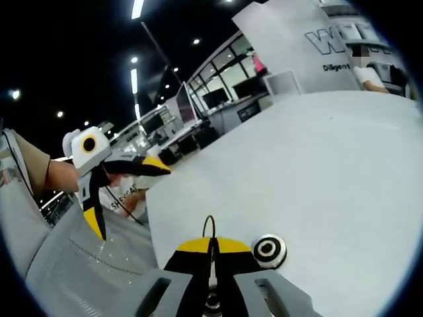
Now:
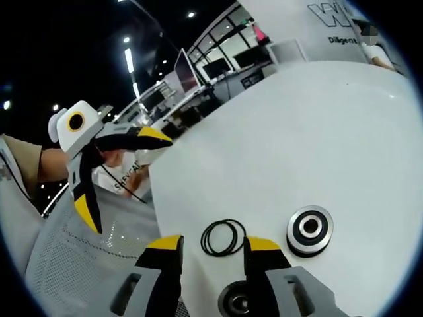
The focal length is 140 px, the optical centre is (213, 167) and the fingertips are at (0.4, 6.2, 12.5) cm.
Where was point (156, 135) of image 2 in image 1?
[157, 164]
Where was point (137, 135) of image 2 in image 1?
[142, 163]
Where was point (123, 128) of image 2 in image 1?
[129, 155]
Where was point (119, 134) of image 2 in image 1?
[126, 161]
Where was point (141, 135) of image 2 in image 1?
[144, 163]
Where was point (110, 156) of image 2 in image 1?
[115, 178]
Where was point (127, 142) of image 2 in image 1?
[132, 168]
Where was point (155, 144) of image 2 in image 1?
[156, 172]
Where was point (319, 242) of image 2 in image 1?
[272, 260]
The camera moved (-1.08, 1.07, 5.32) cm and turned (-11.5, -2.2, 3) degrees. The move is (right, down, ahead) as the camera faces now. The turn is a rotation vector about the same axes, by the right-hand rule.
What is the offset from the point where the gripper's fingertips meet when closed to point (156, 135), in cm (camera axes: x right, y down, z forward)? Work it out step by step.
Match in image 1: (157, 164)
Lens distortion: too large to triangulate
Depth by eye ≈ 15.9 cm
Right of the camera ≈ -7.0 cm
Down from the camera ≈ -3.9 cm
From the fingertips = (right, down, depth) − fingertips = (-7.0, -3.9, 15.9) − (0.4, 6.2, 12.5) = (-7.4, -10.1, 3.4) cm
Would the fingertips close on that exact spot? no
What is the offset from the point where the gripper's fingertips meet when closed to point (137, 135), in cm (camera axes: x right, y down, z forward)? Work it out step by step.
Match in image 1: (142, 163)
Lens distortion: too large to triangulate
Depth by eye ≈ 15.7 cm
Right of the camera ≈ -9.6 cm
Down from the camera ≈ -4.1 cm
From the fingertips = (right, down, depth) − fingertips = (-9.6, -4.1, 15.7) − (0.4, 6.2, 12.5) = (-10.0, -10.3, 3.2) cm
Would the fingertips close on that exact spot? no
